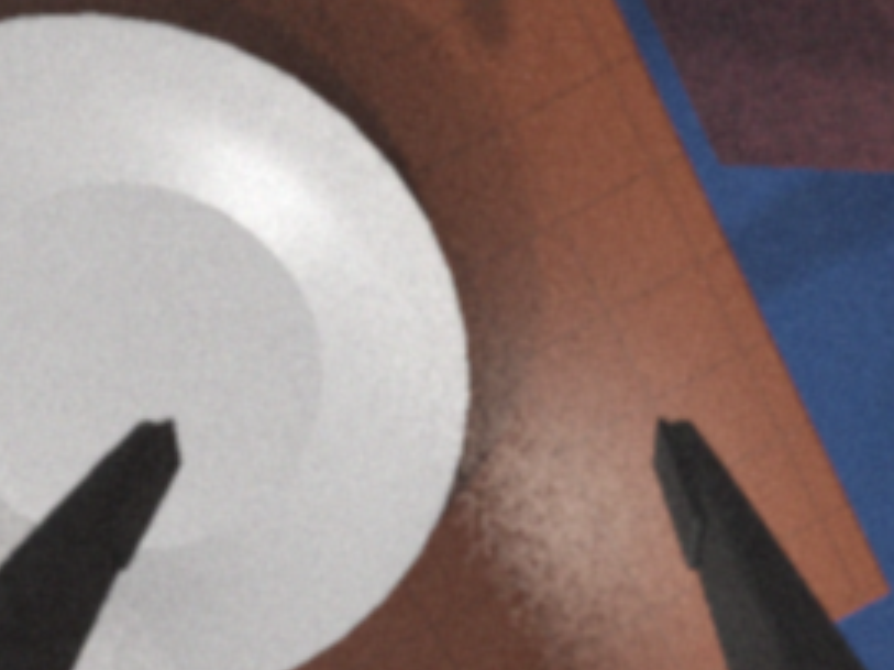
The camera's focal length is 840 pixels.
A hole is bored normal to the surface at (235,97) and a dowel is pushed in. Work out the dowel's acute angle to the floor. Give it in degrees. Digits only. 61
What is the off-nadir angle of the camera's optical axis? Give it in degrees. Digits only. 13
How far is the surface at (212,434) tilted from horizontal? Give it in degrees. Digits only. 0
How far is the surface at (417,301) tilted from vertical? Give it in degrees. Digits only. 61
